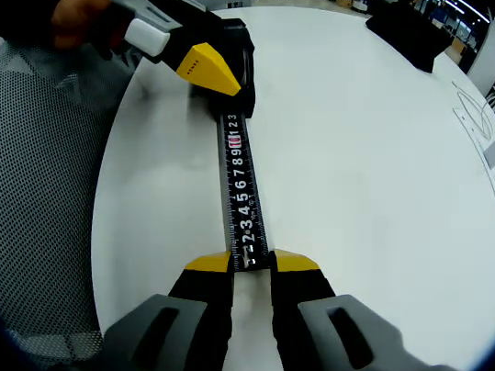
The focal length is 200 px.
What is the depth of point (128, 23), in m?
0.095
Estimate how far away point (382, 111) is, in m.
0.195
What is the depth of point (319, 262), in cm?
11.9
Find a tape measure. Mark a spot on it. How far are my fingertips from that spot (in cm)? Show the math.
Where the fingertips would meet: pixel (252, 248), depth ≈ 12.5 cm
Tape measure: pixel (241, 209), depth ≈ 12.9 cm
Ahead = object depth - fingertip depth = 12.9 - 12.5 = 0.4 cm
Right of the fingertips ≈ -0.7 cm
Down from the fingertips ≈ -2.8 cm
Total distance = √(ahead² + right² + down²) = √(0.4² + (-0.7)² + (-2.8)²) = 2.9 cm
